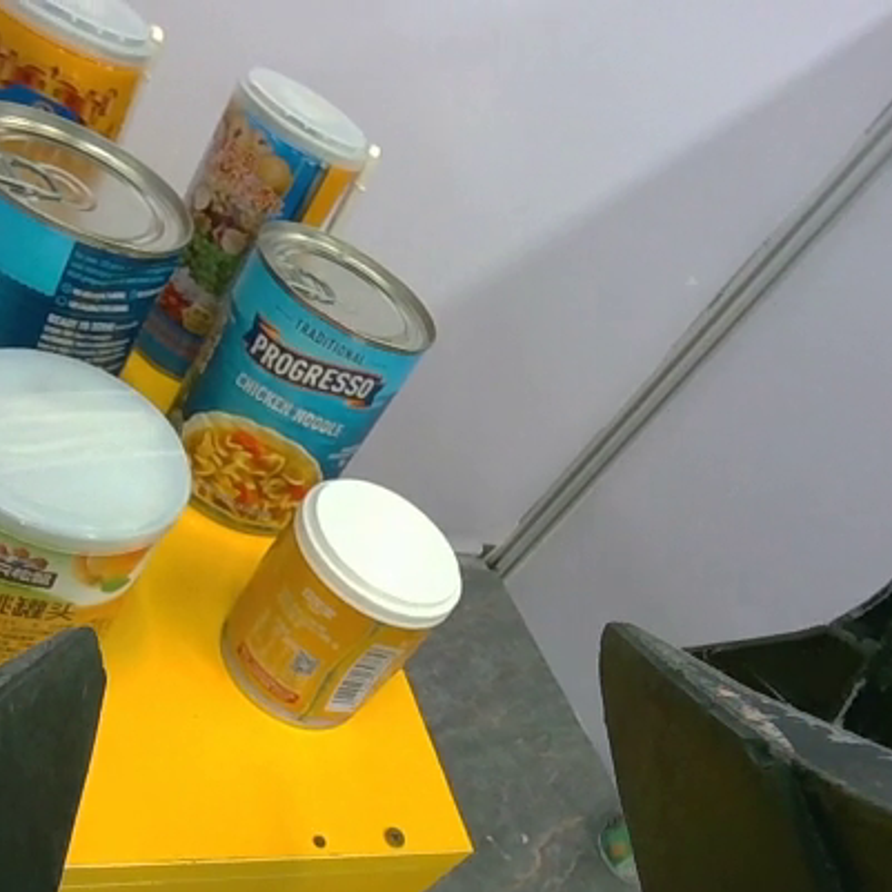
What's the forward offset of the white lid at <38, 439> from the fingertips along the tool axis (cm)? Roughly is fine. ~9 centimetres
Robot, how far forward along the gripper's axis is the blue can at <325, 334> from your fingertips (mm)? ~190 millimetres
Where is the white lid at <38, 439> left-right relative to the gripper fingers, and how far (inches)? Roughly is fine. left by 3 inches
